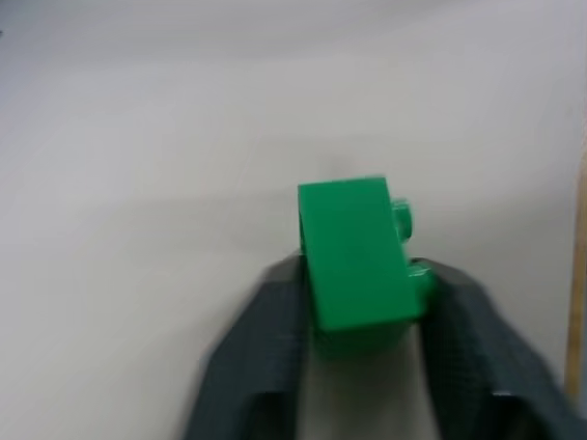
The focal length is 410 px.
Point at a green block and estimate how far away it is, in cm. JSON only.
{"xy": [367, 296], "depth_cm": 8.0}
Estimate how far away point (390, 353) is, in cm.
8.9
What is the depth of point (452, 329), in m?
0.073
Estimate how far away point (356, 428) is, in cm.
8.3
